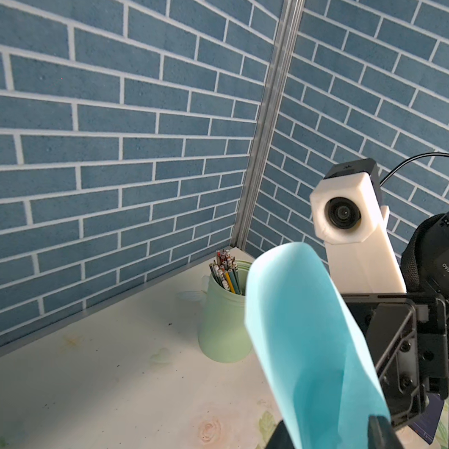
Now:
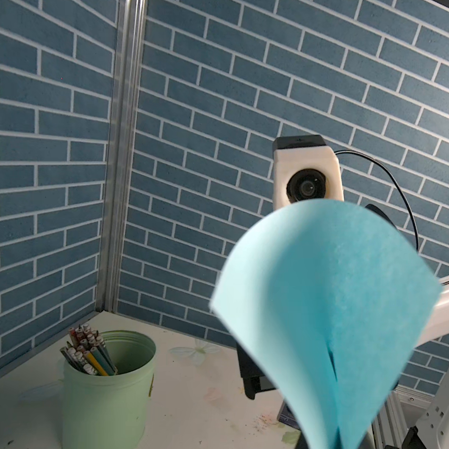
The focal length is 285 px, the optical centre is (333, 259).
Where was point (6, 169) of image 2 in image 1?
[193, 119]
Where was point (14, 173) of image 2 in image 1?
[197, 123]
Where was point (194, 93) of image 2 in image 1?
[336, 59]
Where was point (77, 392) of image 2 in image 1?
[213, 302]
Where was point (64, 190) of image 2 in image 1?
[225, 142]
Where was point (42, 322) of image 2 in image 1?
[197, 244]
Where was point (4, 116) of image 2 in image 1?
[198, 76]
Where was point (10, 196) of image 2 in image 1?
[193, 141]
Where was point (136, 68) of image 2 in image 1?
[291, 36]
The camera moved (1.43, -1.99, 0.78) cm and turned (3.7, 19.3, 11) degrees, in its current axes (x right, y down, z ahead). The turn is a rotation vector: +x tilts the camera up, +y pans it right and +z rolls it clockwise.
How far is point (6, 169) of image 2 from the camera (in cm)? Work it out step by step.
In image 1: (193, 119)
Lens distortion: small, but non-square pixels can throw off triangulation
Depth ≈ 42.9 cm
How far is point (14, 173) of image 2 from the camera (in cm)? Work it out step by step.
In image 1: (197, 123)
Lens distortion: small, but non-square pixels can throw off triangulation
Depth ≈ 44.0 cm
